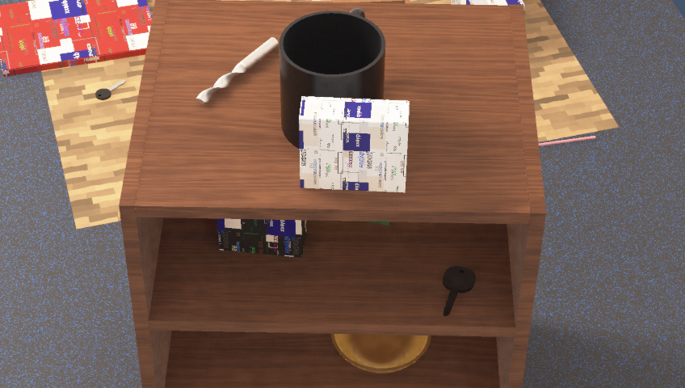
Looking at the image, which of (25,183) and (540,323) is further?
(25,183)

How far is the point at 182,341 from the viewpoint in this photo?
56.52 inches

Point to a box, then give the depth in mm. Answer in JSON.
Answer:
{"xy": [353, 144], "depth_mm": 1166}

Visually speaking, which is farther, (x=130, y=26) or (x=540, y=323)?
(x=130, y=26)

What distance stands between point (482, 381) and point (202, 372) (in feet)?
0.841

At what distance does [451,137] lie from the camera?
124.6cm

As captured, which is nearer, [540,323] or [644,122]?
[540,323]

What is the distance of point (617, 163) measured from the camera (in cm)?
183.2

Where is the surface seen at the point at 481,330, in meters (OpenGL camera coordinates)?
(0.115, -0.113, -1.279)

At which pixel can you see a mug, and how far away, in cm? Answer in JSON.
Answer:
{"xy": [329, 54], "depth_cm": 125.8}

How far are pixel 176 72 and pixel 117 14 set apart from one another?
2.440ft

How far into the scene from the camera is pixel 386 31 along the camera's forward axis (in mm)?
1346

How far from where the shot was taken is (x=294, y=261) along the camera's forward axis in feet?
4.356

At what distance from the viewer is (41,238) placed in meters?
1.734

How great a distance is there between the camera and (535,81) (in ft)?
6.369

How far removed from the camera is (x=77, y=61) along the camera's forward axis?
195.3cm

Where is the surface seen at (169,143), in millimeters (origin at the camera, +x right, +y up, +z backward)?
(-139, 41, -1238)

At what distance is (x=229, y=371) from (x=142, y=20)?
2.399 ft

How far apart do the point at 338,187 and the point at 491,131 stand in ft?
0.469
